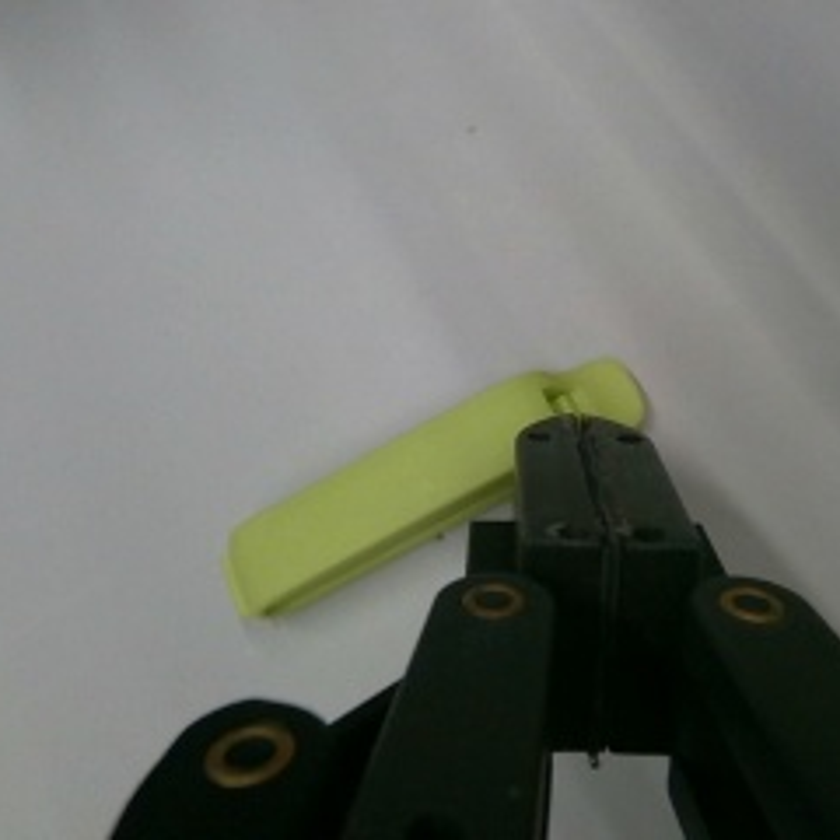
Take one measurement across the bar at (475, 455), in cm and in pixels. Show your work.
Actual span ~ 6.7 cm
Edges: (233, 586), (627, 374)
Span in the image = sqrt((627 - 233)**2 + (586 - 374)**2) = 447 px
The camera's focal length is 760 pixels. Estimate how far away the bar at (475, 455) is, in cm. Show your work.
Depth = focal length * actual span / span in the image = 760 * 6.7 / 447 = 11.4 cm
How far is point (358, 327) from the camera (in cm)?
13.3
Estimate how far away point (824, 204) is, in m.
0.126
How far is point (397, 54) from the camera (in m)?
0.150
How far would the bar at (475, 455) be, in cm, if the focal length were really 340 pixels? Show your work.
Depth = focal length * actual span / span in the image = 340 * 6.7 / 447 = 5.1 cm
